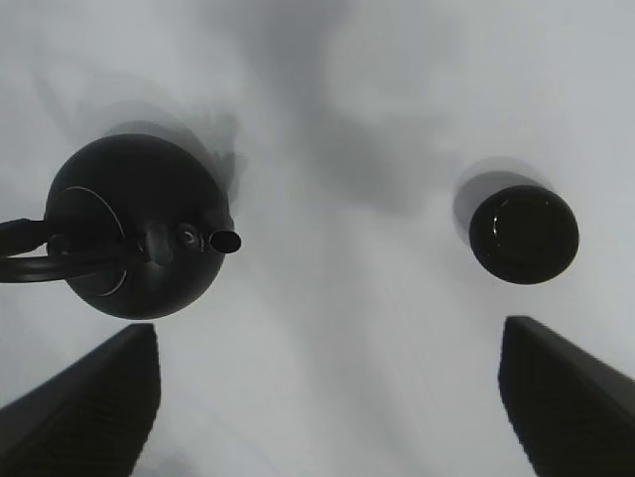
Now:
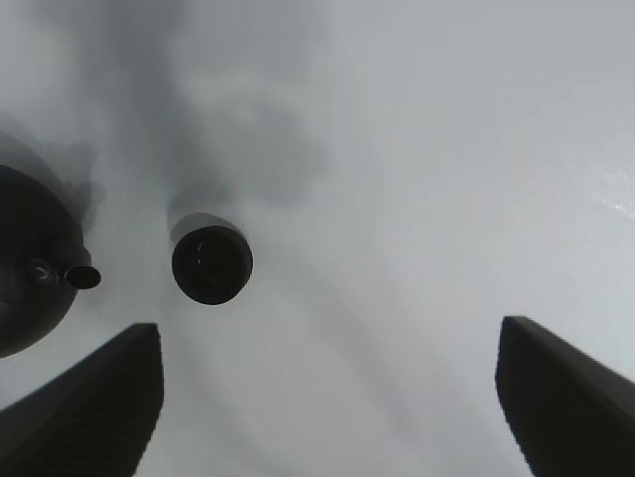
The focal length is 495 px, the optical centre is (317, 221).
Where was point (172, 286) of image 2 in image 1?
[312, 255]
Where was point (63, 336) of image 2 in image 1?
[215, 301]
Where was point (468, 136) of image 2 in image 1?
out of view
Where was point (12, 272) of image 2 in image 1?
[164, 236]
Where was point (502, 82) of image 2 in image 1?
out of view
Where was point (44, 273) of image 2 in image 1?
[191, 238]
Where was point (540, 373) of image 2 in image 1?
on the gripper
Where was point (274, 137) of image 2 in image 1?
[417, 92]
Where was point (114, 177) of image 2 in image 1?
[255, 145]
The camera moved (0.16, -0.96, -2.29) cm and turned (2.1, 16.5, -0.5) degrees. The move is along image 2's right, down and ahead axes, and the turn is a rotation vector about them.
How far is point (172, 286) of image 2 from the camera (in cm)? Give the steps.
Match in image 1: (312, 255)
Lens distortion: small
Without the rotation = (312, 255) rotated by (-2.1, -16.5, 0.5) degrees = (164, 275)
Shift in y = 275 - 286 = -11 px
Pixels from centre = 275 - 221 = 54 px
Depth = (focal length * move down - pixels from centre * move ahead) / shift = (495 * (-0.96) - 54 * (-2.29)) / (-11) = (-475.2 - (-123.66)) / (-11) = -351.54 / (-11) = 32.0 cm
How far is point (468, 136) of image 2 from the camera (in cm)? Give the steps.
Match in image 1: out of view, so can't triangulate
Depth by eye ~ 29.8 cm
